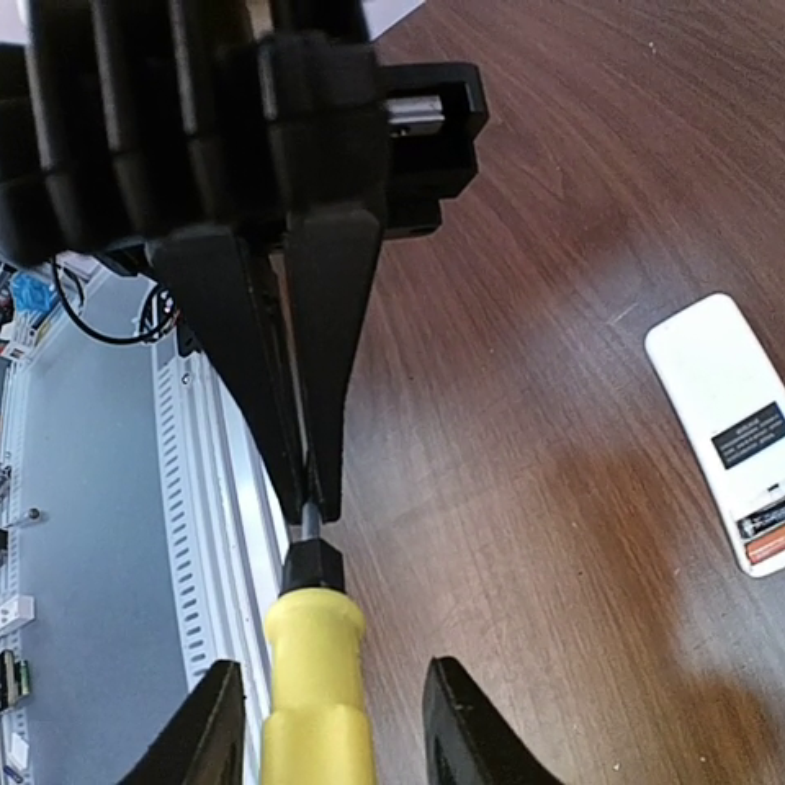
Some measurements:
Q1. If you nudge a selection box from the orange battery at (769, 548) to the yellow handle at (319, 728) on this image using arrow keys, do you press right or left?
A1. left

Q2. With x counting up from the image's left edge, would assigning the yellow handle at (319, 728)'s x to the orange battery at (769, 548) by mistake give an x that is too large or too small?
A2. too small

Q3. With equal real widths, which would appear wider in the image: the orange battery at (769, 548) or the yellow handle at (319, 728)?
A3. the yellow handle

